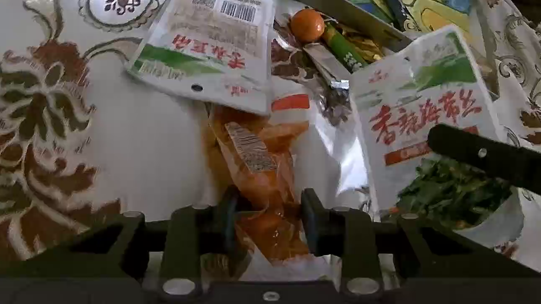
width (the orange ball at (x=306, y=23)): 3 cm
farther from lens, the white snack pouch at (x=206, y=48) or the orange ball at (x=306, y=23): the orange ball
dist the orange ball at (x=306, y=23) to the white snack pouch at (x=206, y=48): 12 cm
